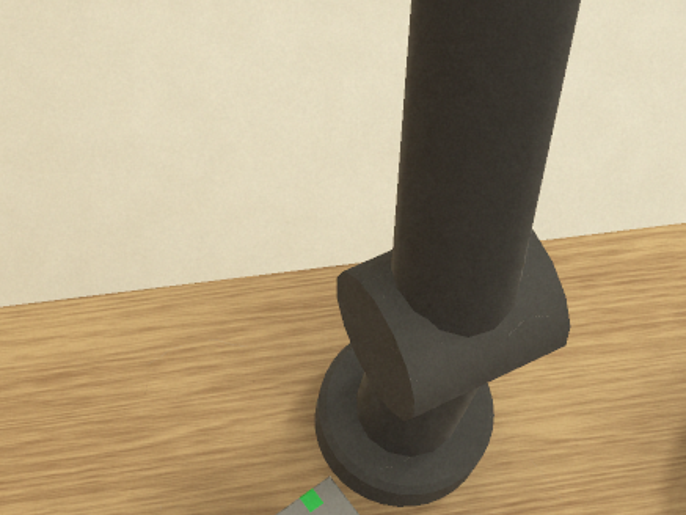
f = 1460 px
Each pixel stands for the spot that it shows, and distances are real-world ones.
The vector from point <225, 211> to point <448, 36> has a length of 1.44m.
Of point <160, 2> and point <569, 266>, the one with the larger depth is point <160, 2>.
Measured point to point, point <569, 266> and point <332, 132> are 1.10m apart.
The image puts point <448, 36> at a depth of 0.49m.
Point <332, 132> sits 1.98m from the camera.
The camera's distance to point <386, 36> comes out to 2.05m.
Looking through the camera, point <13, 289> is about 1.85m away.
